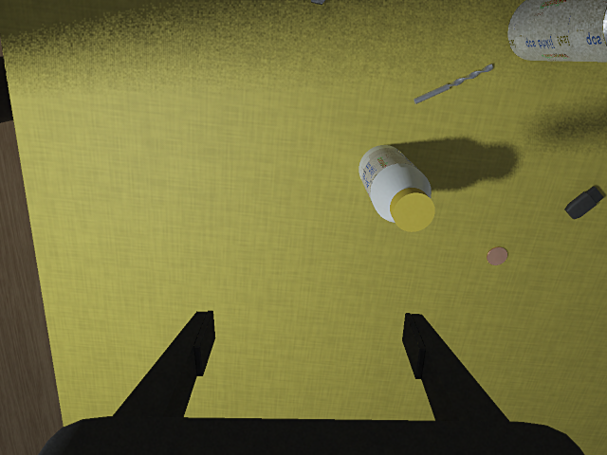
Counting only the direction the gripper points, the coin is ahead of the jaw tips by 27 cm.
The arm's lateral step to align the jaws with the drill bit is 13 cm to the right.
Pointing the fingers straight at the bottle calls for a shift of 7 cm to the right and 1 cm up.
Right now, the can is 28 cm from the gripper tips.
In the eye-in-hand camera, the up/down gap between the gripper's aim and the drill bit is 8 cm up.
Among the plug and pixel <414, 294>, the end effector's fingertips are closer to pixel <414, 294>.
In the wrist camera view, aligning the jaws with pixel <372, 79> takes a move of 6 cm to the right and 8 cm up.
